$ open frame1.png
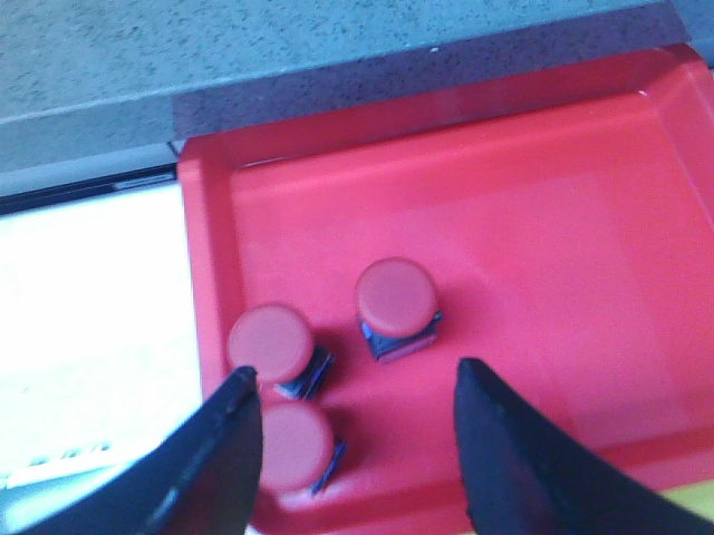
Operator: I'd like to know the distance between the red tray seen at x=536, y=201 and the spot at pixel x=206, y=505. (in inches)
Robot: roughly 12.1 inches
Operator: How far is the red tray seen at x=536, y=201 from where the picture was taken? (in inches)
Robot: roughly 13.5 inches
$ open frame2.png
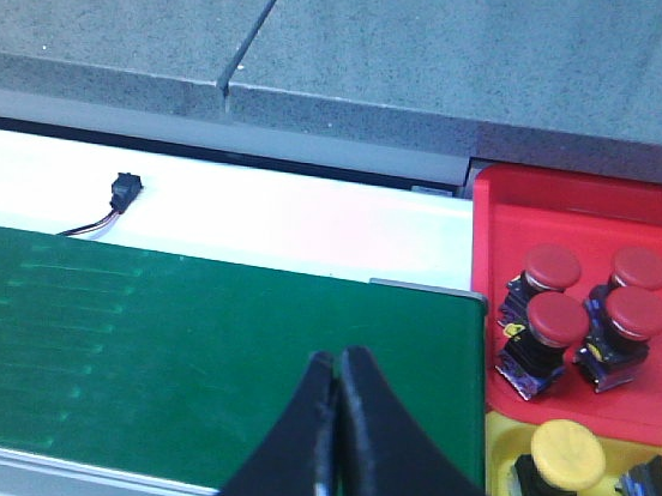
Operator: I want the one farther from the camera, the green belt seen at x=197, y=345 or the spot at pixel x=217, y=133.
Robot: the spot at pixel x=217, y=133
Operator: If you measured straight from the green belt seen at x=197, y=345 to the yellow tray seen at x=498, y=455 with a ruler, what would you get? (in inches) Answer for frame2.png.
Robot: roughly 7.9 inches
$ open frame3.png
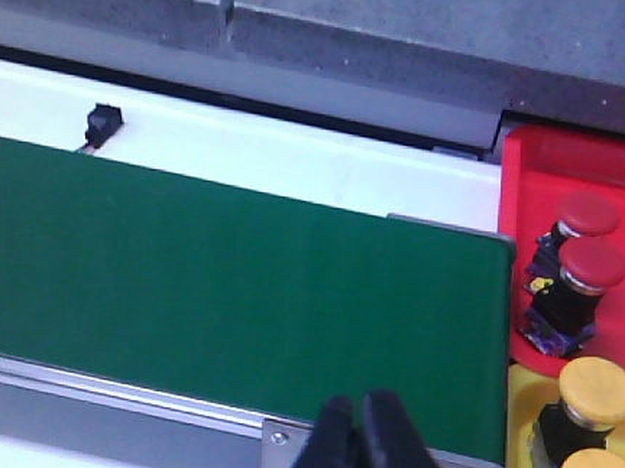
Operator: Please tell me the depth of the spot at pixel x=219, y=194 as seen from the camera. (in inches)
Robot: roughly 16.7 inches
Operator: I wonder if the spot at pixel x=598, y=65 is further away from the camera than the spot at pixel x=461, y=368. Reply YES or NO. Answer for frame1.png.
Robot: YES
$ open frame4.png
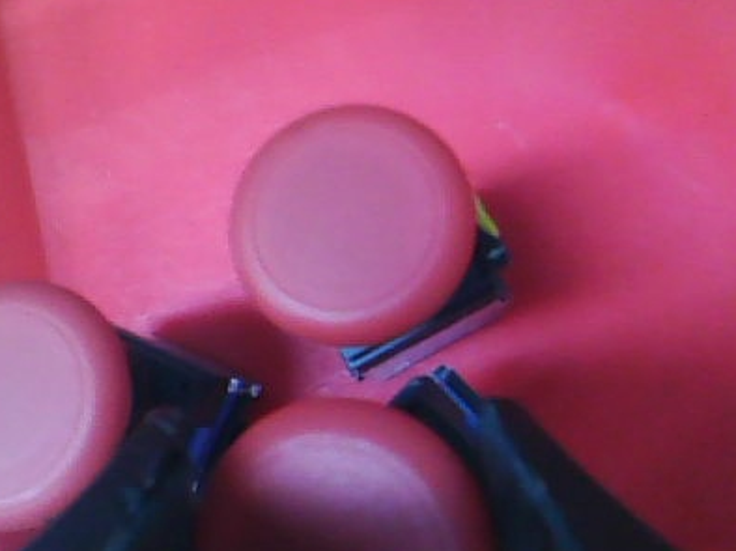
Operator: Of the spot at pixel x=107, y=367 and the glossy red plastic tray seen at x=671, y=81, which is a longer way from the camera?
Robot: the glossy red plastic tray seen at x=671, y=81
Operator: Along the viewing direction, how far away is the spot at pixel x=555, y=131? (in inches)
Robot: roughly 8.5 inches
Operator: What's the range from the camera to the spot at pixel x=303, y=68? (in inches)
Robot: roughly 9.0 inches
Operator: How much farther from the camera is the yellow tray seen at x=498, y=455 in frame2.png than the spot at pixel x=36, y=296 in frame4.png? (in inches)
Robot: 9.0 inches
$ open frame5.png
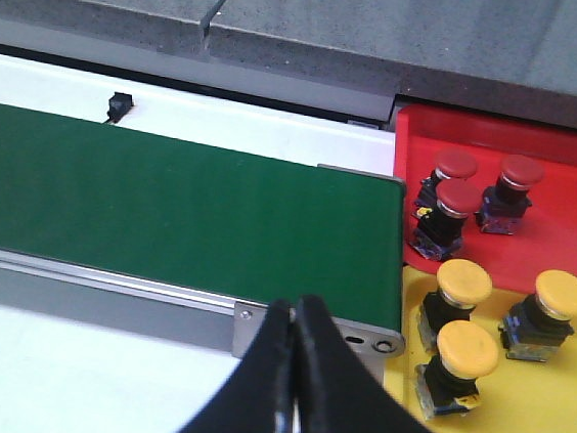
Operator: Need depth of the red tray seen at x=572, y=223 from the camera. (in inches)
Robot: roughly 20.2 inches
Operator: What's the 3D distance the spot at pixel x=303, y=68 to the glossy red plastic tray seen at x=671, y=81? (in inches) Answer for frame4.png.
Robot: roughly 3.5 inches
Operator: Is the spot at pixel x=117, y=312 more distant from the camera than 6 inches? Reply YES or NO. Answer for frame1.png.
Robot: YES
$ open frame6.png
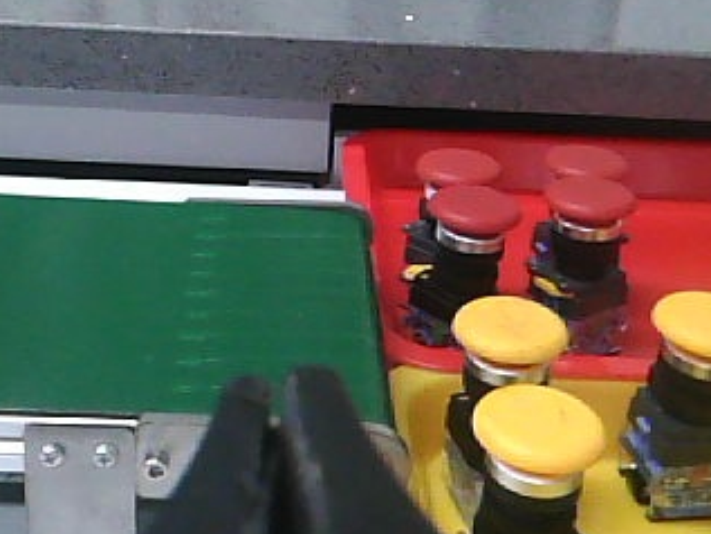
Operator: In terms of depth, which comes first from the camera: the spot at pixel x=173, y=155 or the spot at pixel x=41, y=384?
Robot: the spot at pixel x=41, y=384
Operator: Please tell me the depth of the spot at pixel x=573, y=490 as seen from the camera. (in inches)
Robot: roughly 13.0 inches
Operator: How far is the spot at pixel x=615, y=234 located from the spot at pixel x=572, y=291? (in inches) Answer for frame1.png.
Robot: roughly 1.8 inches
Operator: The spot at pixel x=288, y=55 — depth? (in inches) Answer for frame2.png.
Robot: roughly 21.3 inches
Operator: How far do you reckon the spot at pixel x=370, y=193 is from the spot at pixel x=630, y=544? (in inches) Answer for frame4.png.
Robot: roughly 2.8 inches
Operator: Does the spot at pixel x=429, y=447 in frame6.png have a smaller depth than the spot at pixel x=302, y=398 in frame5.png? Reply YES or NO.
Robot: NO
